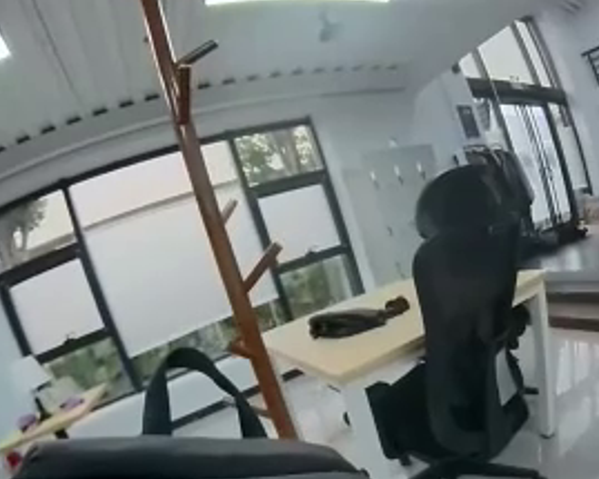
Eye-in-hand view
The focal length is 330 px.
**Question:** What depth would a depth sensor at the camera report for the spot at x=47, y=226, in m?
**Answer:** 2.65 metres

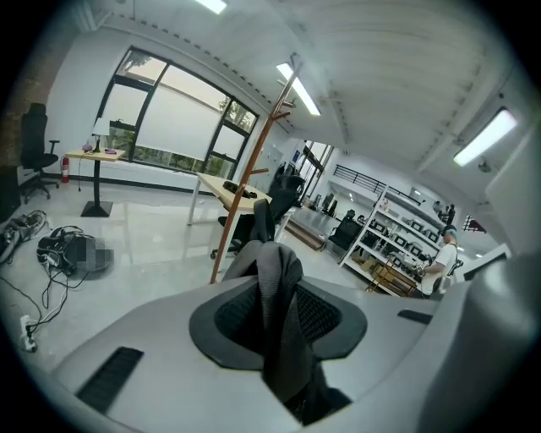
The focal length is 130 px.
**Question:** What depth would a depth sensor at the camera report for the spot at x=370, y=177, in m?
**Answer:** 3.82 metres

